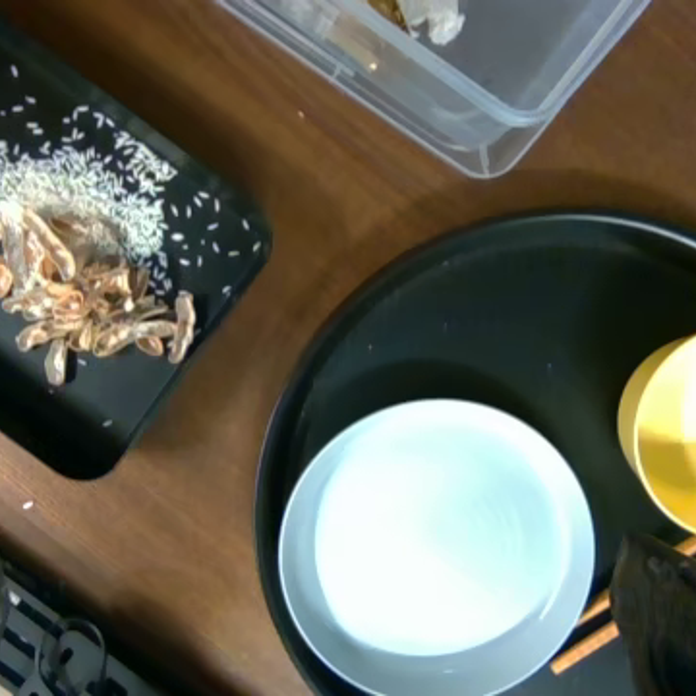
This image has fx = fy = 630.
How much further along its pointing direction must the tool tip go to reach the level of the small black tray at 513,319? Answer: About 0.280 metres, forward only.
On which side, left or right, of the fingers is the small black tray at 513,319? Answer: That's right.
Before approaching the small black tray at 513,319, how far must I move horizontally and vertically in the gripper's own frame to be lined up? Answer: It's 0.119 metres to the right and 0.079 metres down.
